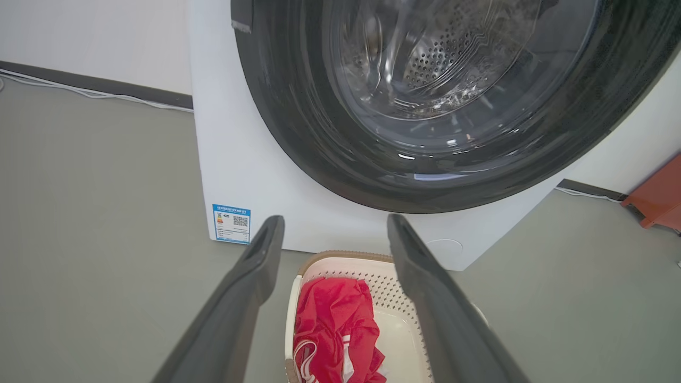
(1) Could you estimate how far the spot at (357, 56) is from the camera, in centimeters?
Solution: ~32.7 cm
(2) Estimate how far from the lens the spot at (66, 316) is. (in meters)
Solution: ~0.392 m
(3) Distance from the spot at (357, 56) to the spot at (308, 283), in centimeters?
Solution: ~35.5 cm
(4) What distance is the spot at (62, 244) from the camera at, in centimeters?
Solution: ~47.1 cm
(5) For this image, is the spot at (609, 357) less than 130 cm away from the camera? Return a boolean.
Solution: true
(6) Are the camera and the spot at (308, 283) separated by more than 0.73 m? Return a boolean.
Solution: false
